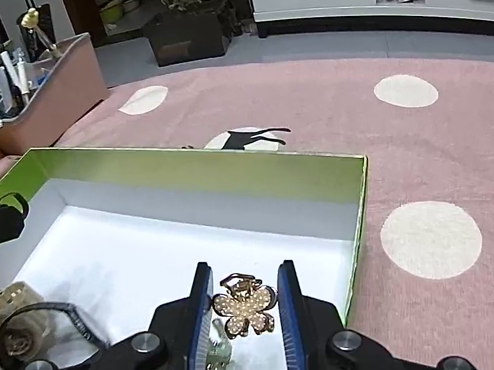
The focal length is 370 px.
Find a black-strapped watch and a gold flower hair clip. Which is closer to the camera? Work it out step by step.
Black-strapped watch: at (22, 339), depth ≈ 18.8 cm
Gold flower hair clip: at (243, 312), depth ≈ 12.1 cm
Comparison: 12.1 < 18.8
Answer: gold flower hair clip
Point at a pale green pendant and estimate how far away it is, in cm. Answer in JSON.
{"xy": [220, 364], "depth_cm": 18.0}
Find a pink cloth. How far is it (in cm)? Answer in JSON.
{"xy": [489, 161], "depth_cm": 25.8}
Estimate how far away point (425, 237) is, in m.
0.22
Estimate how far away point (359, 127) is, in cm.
32.7
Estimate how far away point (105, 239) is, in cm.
27.9
